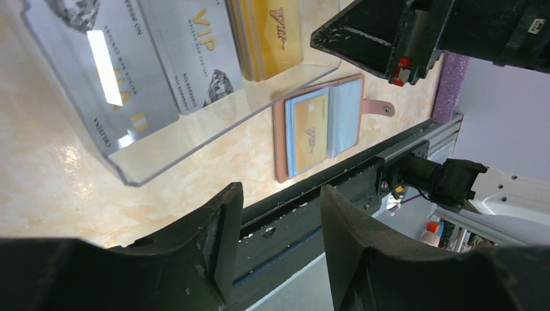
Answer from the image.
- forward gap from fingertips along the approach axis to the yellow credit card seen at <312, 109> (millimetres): 167
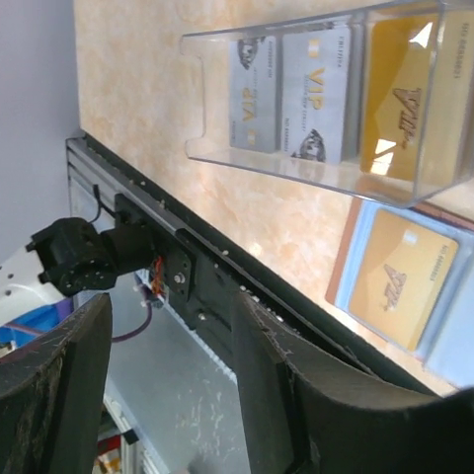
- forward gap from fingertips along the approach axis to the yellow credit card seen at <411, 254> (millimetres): 86
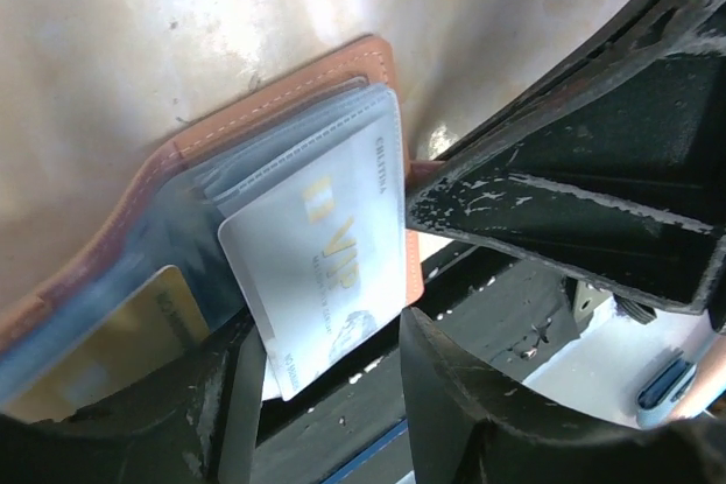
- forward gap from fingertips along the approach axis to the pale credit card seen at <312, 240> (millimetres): 7
